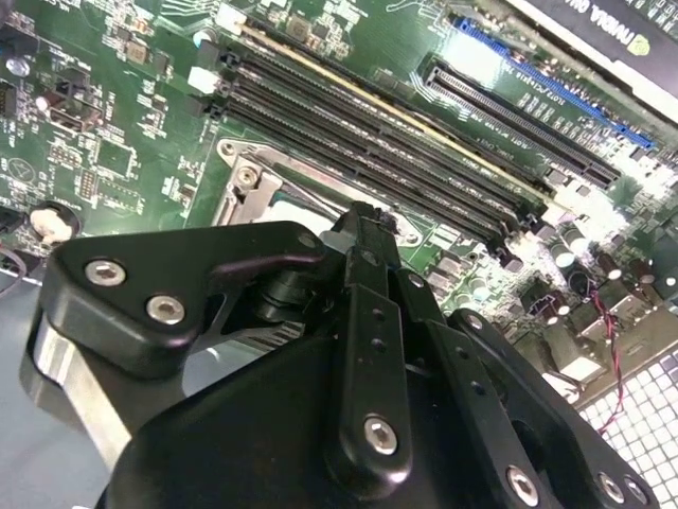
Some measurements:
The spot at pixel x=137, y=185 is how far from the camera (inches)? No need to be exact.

8

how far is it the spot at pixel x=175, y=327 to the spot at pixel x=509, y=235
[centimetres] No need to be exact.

15

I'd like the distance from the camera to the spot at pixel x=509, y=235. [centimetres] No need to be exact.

18

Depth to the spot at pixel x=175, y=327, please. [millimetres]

68

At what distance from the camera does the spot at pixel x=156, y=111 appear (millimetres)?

176

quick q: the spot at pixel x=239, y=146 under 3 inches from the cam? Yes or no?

no

